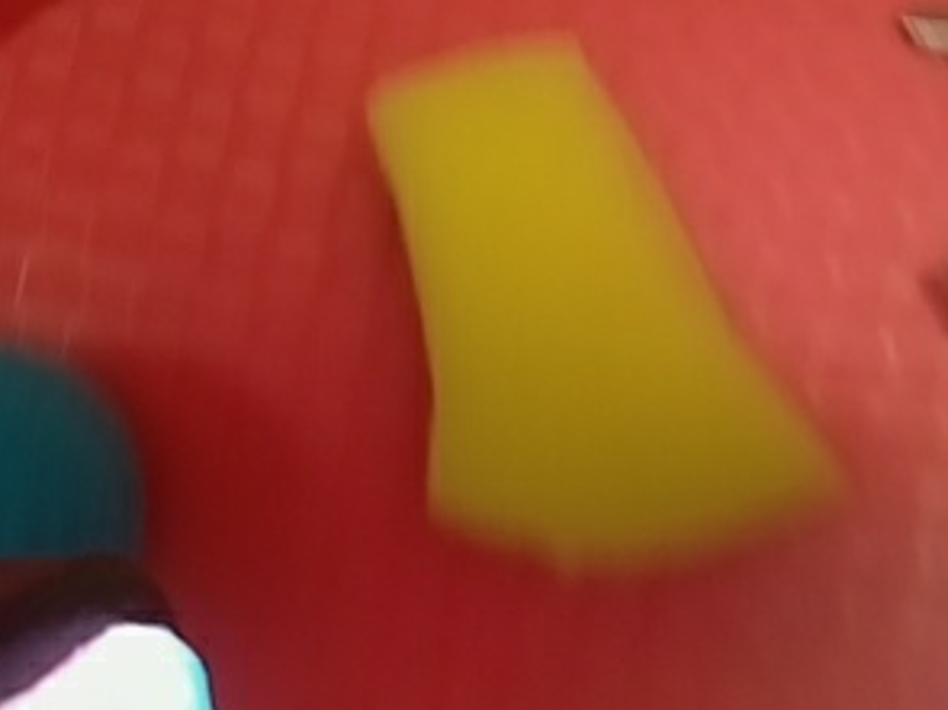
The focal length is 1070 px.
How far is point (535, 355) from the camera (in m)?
0.108
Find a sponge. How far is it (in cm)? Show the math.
Position in the image: (570, 293)
Edges: (386, 83), (675, 554)
Size in the image = √((675 - 386)² + (554 - 83)²) = 553 px
Physical size ≈ 5.7 cm
Depth = focal length · physical size / size in the image = 1070 · 5.7 / 553 = 11.0 cm
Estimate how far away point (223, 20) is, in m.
0.142
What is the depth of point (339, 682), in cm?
13.2
